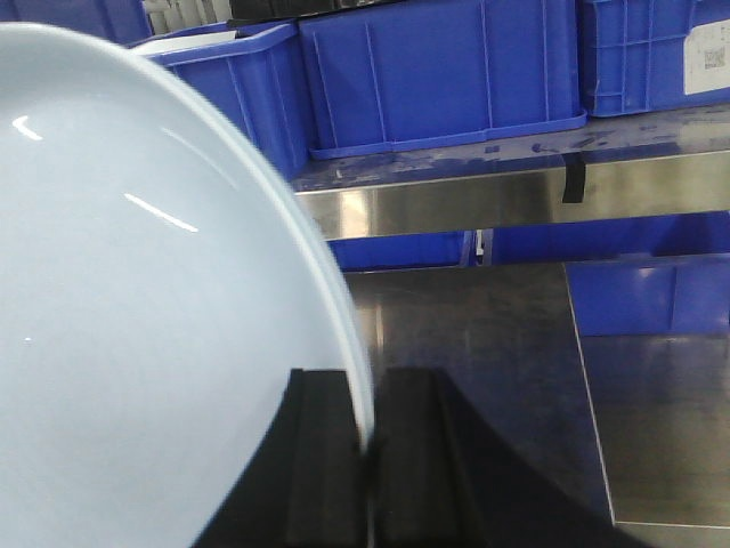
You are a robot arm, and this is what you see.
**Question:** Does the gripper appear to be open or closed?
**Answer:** The gripper appears to be closed, with its dark fingers close together at the edge of the white object.

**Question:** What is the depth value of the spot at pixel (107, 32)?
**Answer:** 100.8 cm.

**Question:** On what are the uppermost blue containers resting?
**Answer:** On a metal shelf

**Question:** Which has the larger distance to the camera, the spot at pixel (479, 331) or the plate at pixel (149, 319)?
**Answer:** The spot at pixel (479, 331).

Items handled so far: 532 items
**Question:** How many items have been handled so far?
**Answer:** A total of 532 items have been handled so far.

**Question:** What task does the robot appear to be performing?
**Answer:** The robot appears to be holding and moving a round white dish-like object.

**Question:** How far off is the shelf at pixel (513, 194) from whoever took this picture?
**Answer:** 56.1 cm.

